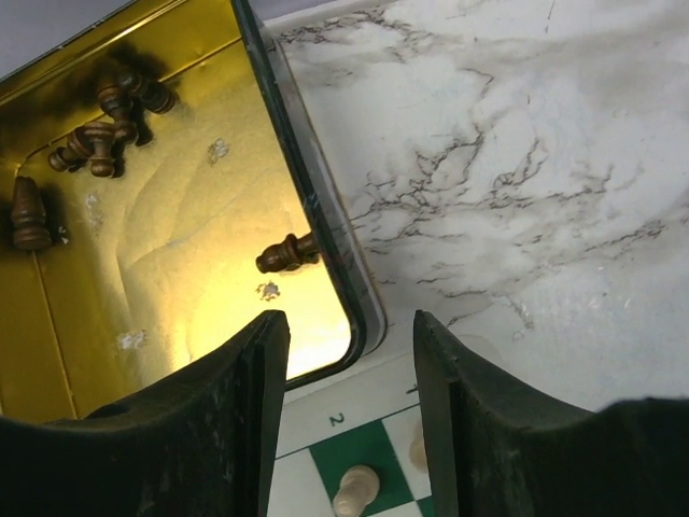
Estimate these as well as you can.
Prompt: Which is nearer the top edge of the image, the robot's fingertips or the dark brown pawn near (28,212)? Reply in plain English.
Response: The dark brown pawn near (28,212) is nearer the top of the image than the robot's fingertips.

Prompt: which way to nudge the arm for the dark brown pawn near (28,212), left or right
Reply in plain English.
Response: In the photo, the dark brown pawn near (28,212) is found to the left of the gripper.

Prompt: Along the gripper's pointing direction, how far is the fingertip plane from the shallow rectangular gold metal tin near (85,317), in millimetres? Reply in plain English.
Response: Moving straight along its axis, the tool tip reaches the level of the shallow rectangular gold metal tin near (85,317) after 55 millimetres.

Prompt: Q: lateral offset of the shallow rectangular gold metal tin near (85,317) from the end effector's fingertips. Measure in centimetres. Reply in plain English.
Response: Relative to the jaws, the side-to-side position of the shallow rectangular gold metal tin near (85,317) is 14.4 centimetres left.

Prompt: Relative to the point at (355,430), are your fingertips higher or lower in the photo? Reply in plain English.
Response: In the photo, the fingertips appear higher than the point at (355,430).

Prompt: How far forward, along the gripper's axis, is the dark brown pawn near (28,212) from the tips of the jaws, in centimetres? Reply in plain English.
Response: Projected onto the approach axis, the distance from the fingertips to the dark brown pawn near (28,212) comes to 9.5 centimetres.

